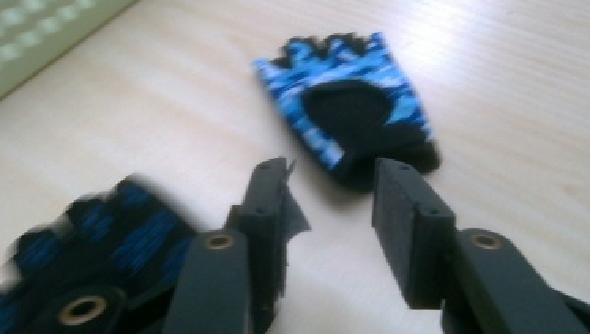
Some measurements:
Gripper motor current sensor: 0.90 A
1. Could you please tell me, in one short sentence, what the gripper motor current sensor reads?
The gripper motor current sensor reads 0.90 A.
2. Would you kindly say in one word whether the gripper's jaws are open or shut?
Open
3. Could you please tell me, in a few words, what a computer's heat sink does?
Draws heat away from components
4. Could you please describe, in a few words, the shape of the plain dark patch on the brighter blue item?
A rounded, roughly oval patch
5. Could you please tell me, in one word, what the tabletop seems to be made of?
Wood
6. Where along the depth axis is the blue-patterned glove near (x=352, y=114), counting from the camera (meters)?
0.198
